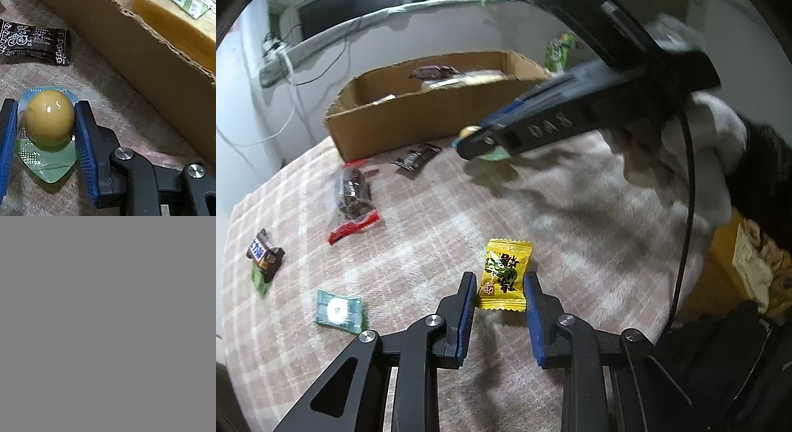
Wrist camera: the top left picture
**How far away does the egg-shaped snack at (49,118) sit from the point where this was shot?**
11.2 cm

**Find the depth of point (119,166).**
8.4 cm

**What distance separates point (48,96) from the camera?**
11.7 cm

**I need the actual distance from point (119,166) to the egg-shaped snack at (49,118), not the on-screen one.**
4.5 cm

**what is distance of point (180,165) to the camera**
14.6 cm

